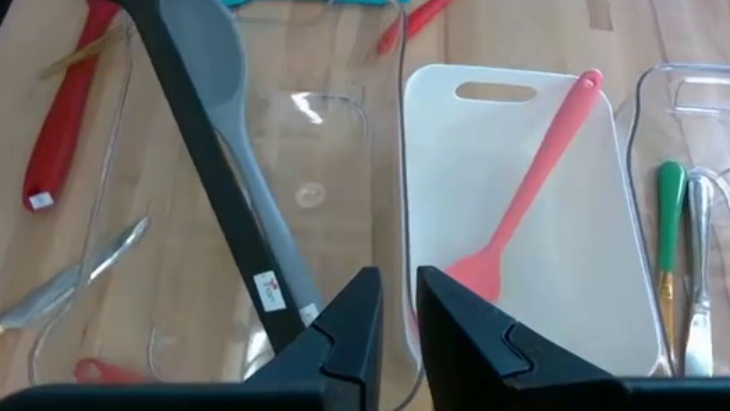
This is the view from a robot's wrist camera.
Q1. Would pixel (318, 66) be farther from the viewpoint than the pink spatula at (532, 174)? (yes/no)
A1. Yes

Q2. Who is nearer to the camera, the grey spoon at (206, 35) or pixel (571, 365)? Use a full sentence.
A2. Of the two, the grey spoon at (206, 35) and pixel (571, 365), the one nearest the camera is pixel (571, 365).

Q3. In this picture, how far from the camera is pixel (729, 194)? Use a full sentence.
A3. The camera depth at pixel (729, 194) is 37.9 cm.

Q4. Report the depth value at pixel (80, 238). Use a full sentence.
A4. From the look of it, pixel (80, 238) is 31.2 cm from the camera.

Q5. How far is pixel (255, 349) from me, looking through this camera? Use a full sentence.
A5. From the look of it, pixel (255, 349) is 29.7 cm from the camera.

